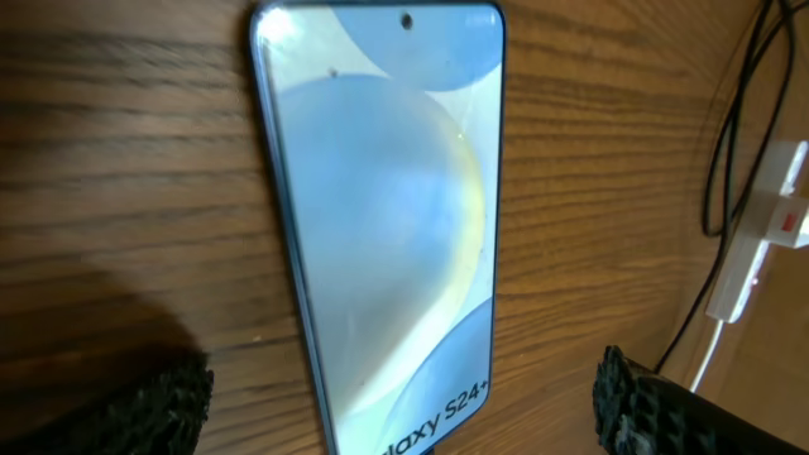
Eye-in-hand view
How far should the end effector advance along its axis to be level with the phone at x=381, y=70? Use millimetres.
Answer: About 35 mm.
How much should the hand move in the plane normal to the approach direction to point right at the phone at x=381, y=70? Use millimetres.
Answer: Left: 5 mm; up: 63 mm.
